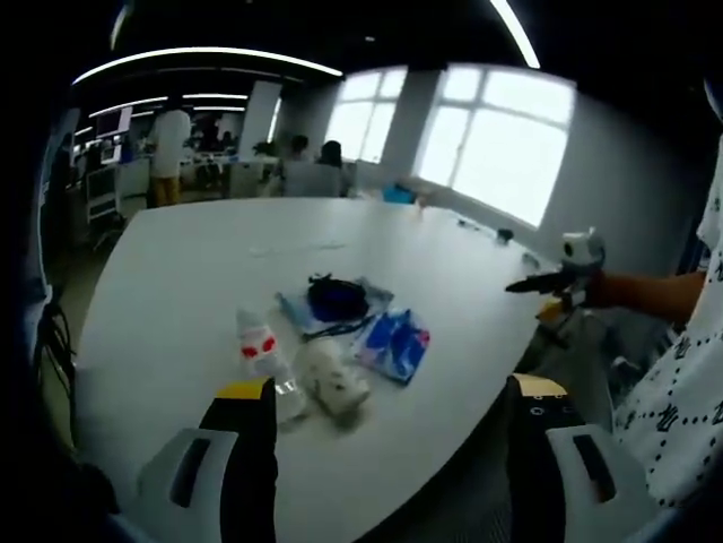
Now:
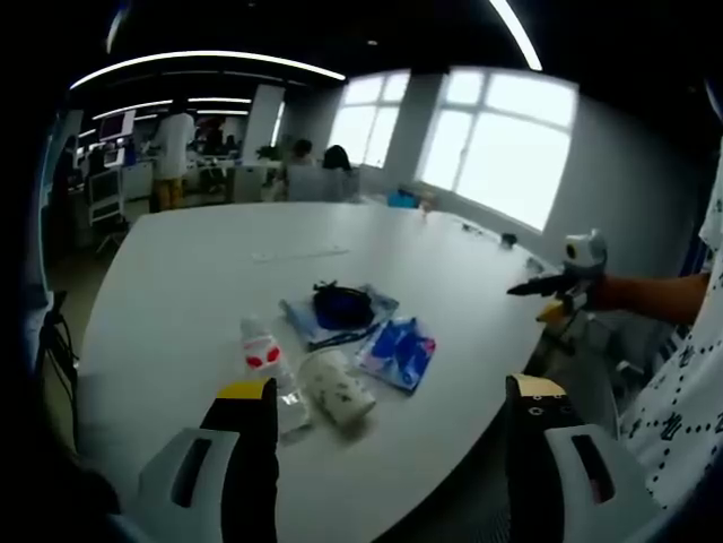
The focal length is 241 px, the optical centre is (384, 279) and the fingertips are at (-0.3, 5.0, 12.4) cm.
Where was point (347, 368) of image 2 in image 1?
[341, 358]
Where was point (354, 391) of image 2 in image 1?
[348, 381]
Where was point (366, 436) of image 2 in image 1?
[361, 426]
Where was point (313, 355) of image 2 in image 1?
[308, 346]
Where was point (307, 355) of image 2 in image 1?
[302, 346]
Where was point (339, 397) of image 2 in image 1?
[333, 386]
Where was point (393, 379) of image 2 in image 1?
[387, 370]
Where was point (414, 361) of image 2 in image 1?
[408, 352]
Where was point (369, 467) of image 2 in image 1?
[364, 457]
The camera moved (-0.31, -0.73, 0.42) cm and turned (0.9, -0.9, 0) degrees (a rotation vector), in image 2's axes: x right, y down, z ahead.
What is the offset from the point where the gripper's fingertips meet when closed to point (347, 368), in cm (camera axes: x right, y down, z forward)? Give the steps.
Same point in image 1: (341, 358)
Lens distortion: small
Without the rotation = (341, 358) rotated by (-0.9, 0.9, 0) degrees = (345, 362)
Disparity in y = 362 - 368 = -6 px, too small to triangulate
Depth ≈ 26.6 cm
Right of the camera ≈ -4.4 cm
Down from the camera ≈ 10.4 cm
Offset = (right, down, depth) - fingertips = (-4.4, 10.4, 26.6) - (-0.3, 5.0, 12.4) = (-4.1, 5.4, 14.2) cm
Between the fingers? no
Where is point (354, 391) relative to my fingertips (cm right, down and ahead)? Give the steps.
Same point in image 1: (348, 381)
Lens distortion: small
Without the rotation = (348, 381) rotated by (-0.9, 0.9, 0) degrees = (352, 385)
Disparity in y = 385 - 391 = -6 px, too small to triangulate
Depth ≈ 24.1 cm
Right of the camera ≈ -3.4 cm
Down from the camera ≈ 12.3 cm
Offset = (right, down, depth) - fingertips = (-3.4, 12.3, 24.1) - (-0.3, 5.0, 12.4) = (-3.1, 7.3, 11.7) cm
Between the fingers? no
